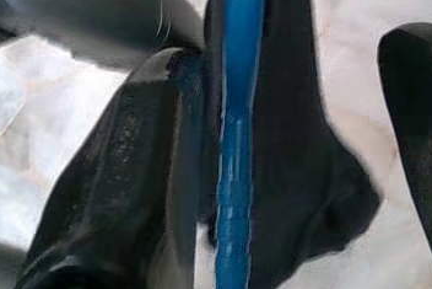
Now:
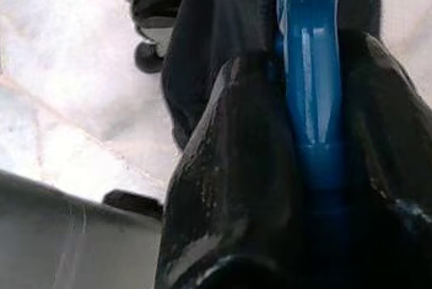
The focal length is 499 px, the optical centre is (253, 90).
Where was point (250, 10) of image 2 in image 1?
moved
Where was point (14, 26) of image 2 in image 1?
[42, 123]
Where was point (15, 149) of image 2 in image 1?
hidden
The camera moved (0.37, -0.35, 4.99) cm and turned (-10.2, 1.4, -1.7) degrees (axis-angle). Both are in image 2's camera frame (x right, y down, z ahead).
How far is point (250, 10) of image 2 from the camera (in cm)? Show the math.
In image 1: it moved, so can't triangulate
Depth ≈ 9.0 cm
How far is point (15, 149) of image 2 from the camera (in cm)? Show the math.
In image 1: hidden, so can't triangulate
Depth ≈ 87.3 cm
